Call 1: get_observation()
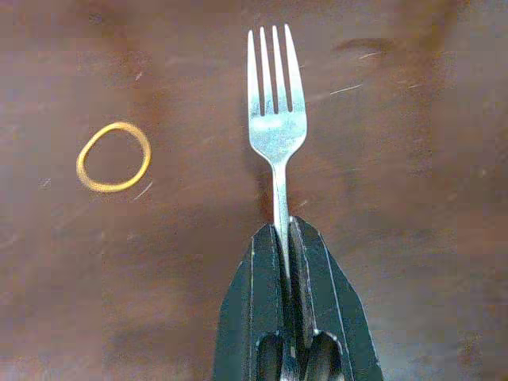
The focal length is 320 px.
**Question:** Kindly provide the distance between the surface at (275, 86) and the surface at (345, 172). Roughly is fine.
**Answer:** 5 cm

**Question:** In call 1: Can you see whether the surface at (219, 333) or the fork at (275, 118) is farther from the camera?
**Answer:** The fork at (275, 118)

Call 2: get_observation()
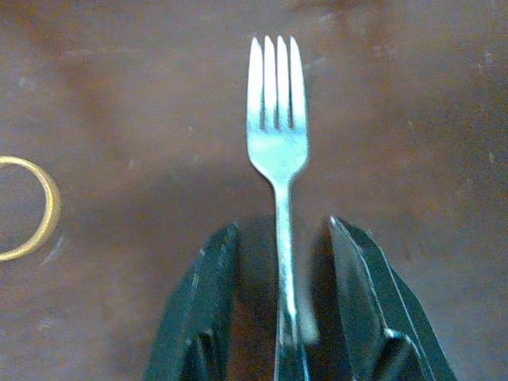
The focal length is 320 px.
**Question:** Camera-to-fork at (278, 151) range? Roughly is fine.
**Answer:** 11 cm

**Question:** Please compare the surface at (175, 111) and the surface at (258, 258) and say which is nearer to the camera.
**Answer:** The surface at (258, 258)

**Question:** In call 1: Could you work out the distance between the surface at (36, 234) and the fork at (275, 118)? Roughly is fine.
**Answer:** 12 cm

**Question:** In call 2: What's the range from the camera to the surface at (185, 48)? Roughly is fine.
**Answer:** 14 cm

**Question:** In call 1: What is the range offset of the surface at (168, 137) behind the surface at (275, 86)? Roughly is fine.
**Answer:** 4 cm

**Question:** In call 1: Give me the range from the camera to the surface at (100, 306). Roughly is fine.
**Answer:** 13 cm

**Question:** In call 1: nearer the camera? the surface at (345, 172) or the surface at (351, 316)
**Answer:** The surface at (351, 316)

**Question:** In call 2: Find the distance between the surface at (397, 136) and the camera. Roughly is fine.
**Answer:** 12 cm

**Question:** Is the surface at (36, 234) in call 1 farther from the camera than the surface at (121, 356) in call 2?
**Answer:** Yes

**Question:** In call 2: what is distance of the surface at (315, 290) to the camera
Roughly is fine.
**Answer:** 10 cm

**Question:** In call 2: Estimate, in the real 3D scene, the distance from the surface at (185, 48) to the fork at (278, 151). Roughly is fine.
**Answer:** 7 cm

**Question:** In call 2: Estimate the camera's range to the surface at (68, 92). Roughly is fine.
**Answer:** 14 cm

